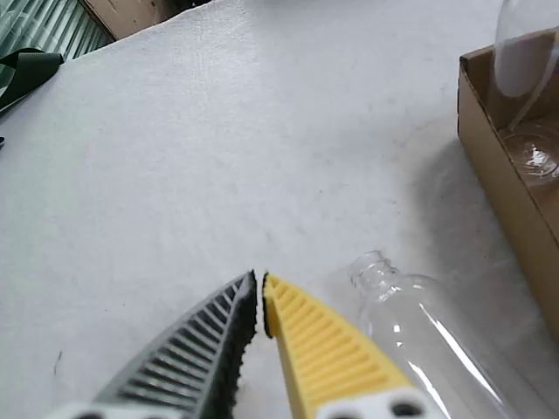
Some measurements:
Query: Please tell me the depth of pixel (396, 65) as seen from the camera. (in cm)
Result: roughly 27.2 cm
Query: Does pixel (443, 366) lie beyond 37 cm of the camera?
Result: no
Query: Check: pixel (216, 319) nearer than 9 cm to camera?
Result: no
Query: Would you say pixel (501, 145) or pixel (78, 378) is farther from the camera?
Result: pixel (78, 378)
